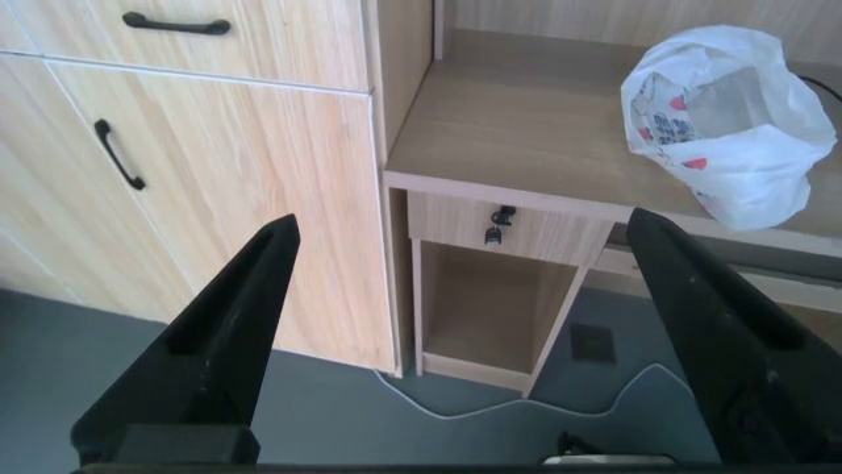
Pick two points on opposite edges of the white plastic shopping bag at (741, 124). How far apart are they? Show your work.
Physical size ≈ 26.0 cm
Opposite edges: (648, 50), (804, 175)
Apparent size = √((804 - 648)² + (175 - 50)²) = 200 px
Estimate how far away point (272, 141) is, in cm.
55.5
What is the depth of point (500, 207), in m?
0.567
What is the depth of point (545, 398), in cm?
101.0
